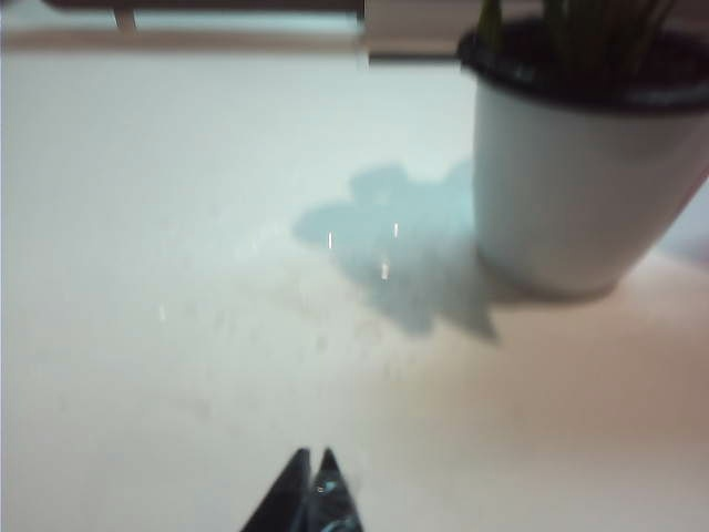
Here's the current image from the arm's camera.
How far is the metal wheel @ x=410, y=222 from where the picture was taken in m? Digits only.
Metal wheel not visible.
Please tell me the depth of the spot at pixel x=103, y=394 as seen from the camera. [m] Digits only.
0.235
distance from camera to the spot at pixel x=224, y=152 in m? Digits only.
0.419
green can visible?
No.
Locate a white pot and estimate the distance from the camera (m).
x=576, y=177, 0.223m
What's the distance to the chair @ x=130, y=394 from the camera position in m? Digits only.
Not in view.
